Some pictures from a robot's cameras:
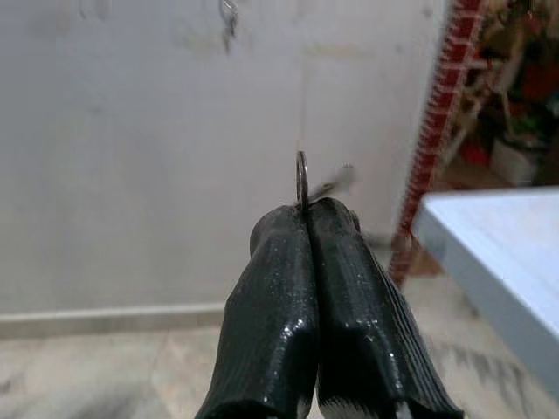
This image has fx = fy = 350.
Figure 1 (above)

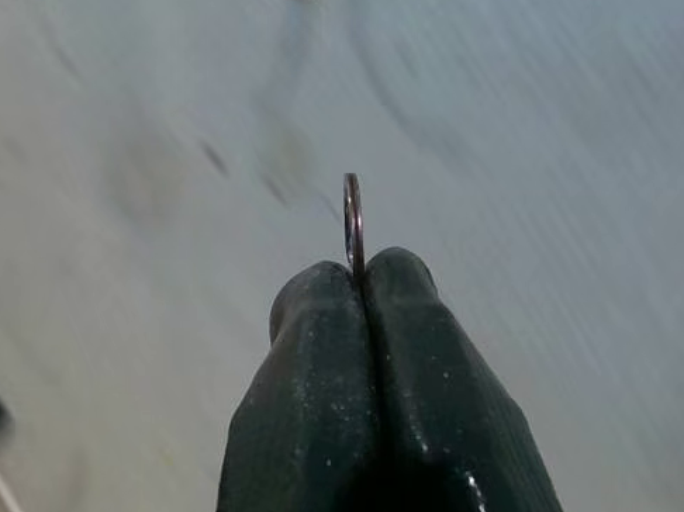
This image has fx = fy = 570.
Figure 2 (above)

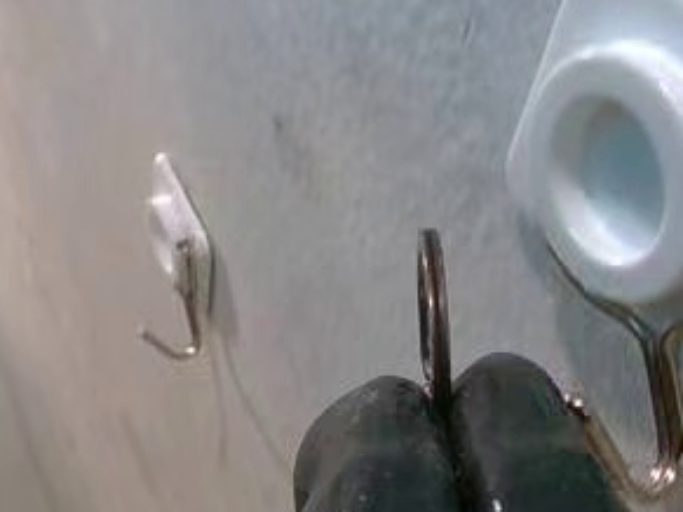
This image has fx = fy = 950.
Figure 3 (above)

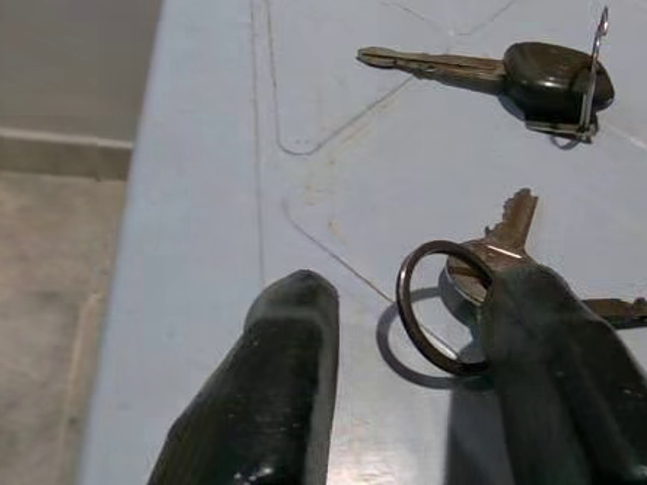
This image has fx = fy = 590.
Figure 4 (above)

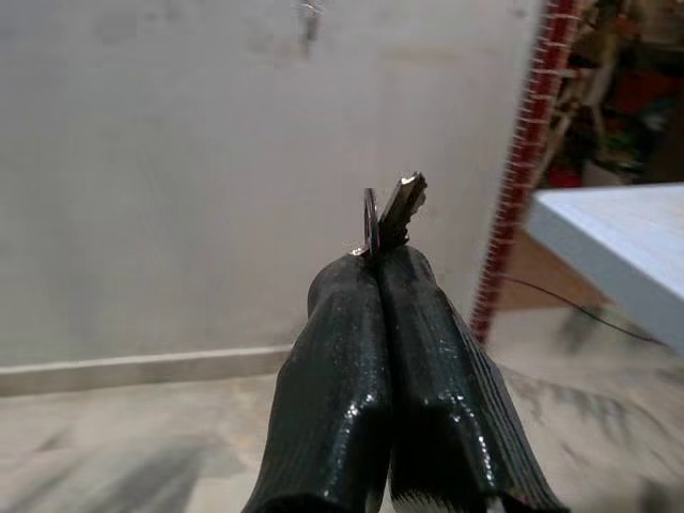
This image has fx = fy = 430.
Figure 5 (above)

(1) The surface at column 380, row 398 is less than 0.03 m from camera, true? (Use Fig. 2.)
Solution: no
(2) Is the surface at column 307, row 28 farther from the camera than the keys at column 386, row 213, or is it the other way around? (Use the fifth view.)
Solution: surface at column 307, row 28
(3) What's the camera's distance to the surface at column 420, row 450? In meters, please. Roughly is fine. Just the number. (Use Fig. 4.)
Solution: 0.10
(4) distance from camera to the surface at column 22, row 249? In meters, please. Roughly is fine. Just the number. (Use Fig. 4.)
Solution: 1.01
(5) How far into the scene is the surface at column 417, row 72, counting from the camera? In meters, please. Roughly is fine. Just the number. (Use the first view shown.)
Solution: 0.82
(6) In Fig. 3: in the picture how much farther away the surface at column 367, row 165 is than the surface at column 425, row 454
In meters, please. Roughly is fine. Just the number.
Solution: 0.11
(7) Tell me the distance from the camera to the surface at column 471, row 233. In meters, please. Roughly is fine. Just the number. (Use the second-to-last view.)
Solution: 0.13
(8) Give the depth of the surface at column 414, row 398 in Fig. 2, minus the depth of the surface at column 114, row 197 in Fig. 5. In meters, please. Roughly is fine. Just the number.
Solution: -0.85
